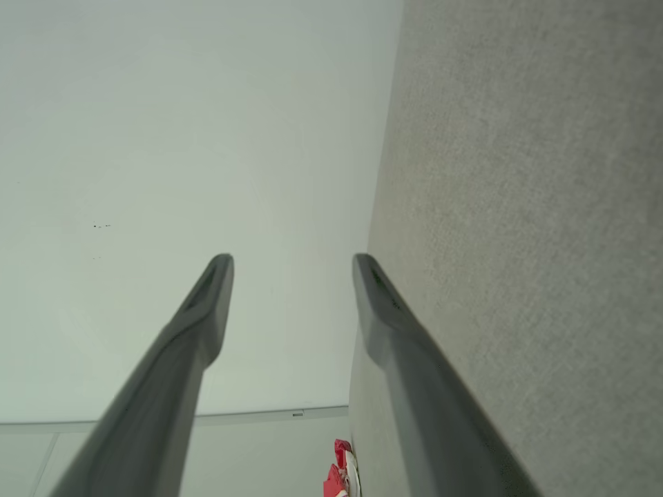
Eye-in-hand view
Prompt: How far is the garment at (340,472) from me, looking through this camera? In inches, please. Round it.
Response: About 25 in from the camera.

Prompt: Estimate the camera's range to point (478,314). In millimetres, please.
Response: Around 221 mm.

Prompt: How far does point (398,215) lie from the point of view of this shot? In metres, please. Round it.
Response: The camera is 0.34 m from point (398,215).

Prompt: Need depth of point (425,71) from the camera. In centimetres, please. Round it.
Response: Depth: 27 cm.

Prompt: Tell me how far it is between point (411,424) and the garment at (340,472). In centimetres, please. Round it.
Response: Straight line: 68 cm.

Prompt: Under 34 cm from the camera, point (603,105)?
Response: yes

